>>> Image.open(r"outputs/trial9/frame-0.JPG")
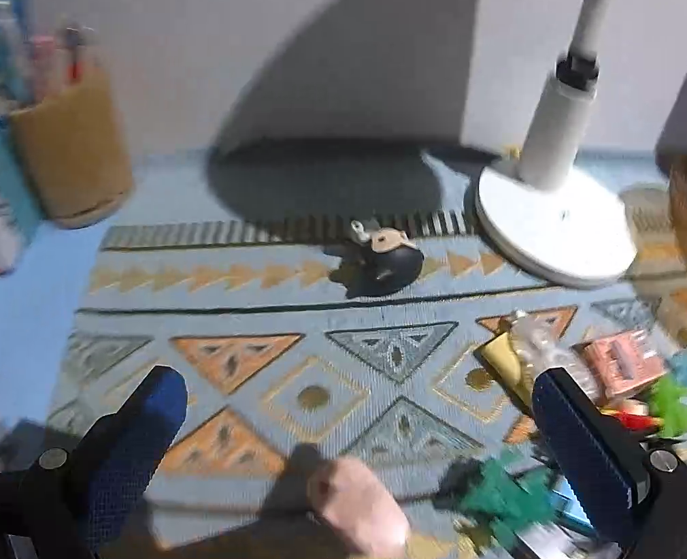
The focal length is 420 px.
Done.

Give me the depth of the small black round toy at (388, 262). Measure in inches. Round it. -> 10 inches.
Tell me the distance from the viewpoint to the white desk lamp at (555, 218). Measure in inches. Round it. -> 12 inches.
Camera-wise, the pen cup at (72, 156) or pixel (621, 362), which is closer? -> Pixel (621, 362).
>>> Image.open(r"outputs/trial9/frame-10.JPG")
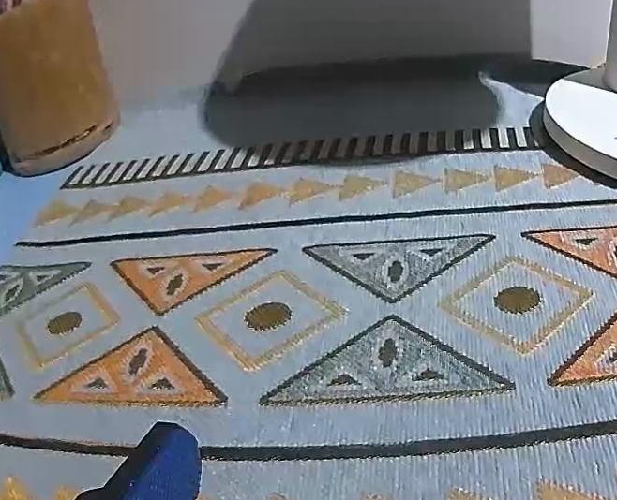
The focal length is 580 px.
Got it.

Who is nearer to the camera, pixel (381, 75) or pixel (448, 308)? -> Pixel (448, 308).
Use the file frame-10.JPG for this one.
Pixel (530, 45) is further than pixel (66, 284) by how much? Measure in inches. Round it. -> 4 inches.
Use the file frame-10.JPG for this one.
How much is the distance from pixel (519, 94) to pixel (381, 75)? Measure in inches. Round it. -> 4 inches.
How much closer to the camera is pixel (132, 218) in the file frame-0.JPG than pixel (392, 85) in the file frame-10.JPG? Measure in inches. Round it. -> 3 inches.
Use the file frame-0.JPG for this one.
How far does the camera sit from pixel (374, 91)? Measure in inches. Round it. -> 13 inches.
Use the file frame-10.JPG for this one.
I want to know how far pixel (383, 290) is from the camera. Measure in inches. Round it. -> 9 inches.
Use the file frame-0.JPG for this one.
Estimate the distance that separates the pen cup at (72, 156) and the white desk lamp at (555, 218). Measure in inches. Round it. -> 16 inches.
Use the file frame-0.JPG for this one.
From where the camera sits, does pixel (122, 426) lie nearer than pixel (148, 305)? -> Yes.
